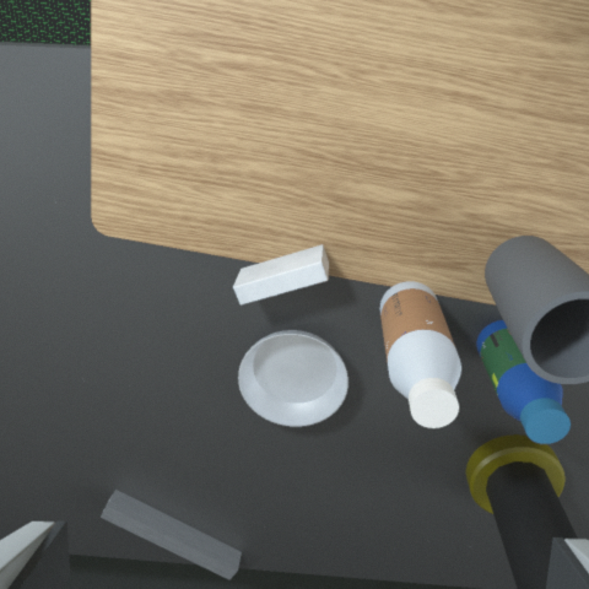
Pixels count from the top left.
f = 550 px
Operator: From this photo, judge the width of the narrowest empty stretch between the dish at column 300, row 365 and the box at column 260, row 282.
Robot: 0.043 metres
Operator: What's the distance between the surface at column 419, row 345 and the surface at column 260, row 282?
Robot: 0.135 metres
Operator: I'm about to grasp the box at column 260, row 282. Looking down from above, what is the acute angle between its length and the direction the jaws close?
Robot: 20 deg
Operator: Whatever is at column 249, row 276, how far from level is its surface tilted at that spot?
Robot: 89 deg
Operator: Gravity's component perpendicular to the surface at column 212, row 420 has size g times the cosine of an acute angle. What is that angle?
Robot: 0 deg
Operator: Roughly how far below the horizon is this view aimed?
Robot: 65 deg
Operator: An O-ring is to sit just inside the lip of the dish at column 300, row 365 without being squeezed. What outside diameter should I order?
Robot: 0.097 metres
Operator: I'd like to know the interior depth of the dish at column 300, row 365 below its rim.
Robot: 0.022 metres
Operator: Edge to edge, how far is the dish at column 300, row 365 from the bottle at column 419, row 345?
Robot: 0.046 metres
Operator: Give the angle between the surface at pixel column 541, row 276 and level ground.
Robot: 89 deg
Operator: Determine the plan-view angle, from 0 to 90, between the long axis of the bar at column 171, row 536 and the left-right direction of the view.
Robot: 32 deg
